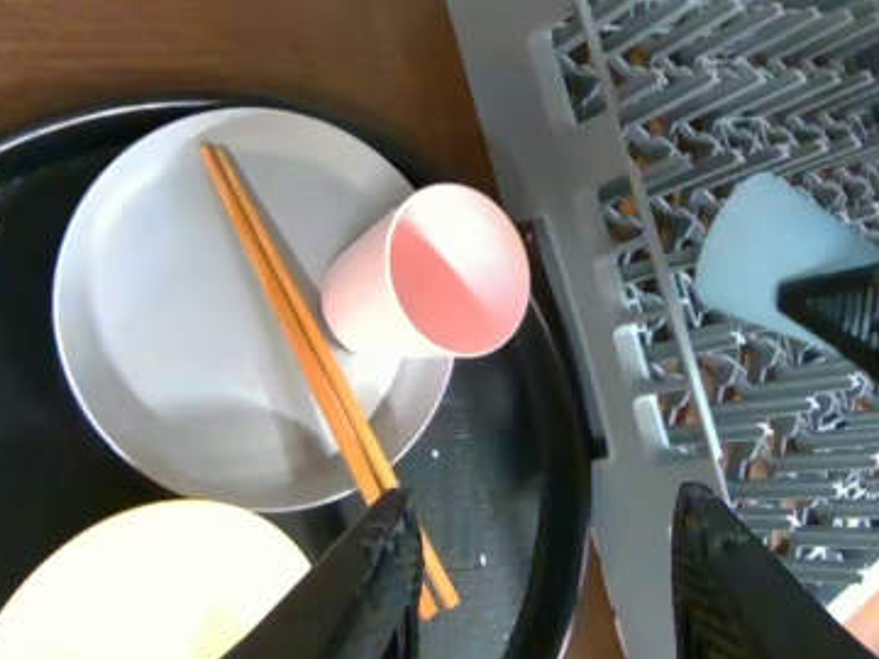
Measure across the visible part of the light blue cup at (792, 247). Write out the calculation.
True size ≈ 7.3 cm
Edge pixels: (741, 318), (821, 207)
Size in the image = √((821 - 741)² + (318 - 207)²) = 137 px
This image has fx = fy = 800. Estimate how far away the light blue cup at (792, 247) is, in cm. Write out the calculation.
Distance = focal length · true size / size in the image = 800 · 7.3 / 137 = 42.6 cm
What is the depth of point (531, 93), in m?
0.46
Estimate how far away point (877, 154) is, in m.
0.72
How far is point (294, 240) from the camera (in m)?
0.39
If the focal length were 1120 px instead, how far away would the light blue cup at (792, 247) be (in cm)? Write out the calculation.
Distance = focal length · true size / size in the image = 1120 · 7.3 / 137 = 59.7 cm
